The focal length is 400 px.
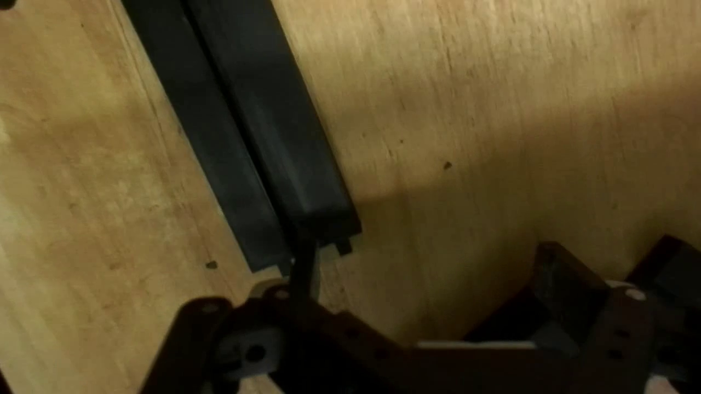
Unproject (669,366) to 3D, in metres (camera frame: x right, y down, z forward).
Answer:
(0.089, 0.047, 0.113)

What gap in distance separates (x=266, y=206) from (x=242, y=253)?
0.095 ft

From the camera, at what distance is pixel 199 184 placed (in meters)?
0.220

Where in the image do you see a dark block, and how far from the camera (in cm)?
[671, 267], 21.5 cm

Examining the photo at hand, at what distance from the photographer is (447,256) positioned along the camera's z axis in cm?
22.8

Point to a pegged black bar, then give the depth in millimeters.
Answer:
[258, 126], 203 millimeters

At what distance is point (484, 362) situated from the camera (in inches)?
3.55

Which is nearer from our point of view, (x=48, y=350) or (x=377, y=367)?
(x=377, y=367)

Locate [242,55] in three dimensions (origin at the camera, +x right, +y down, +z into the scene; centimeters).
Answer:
(-5.3, -7.0, 19.5)

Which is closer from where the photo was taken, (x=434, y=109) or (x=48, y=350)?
(x=434, y=109)

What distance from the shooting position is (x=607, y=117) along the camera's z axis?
0.691 ft

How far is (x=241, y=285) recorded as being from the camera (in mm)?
233

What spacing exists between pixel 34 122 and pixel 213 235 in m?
0.110

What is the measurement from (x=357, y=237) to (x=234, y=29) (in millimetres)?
123

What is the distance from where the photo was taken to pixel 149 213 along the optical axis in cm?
22.4

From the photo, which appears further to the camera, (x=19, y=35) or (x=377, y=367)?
(x=19, y=35)

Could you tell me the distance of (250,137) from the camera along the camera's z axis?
20.5 cm

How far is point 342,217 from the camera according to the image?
0.711ft

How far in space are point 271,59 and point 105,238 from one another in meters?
0.138
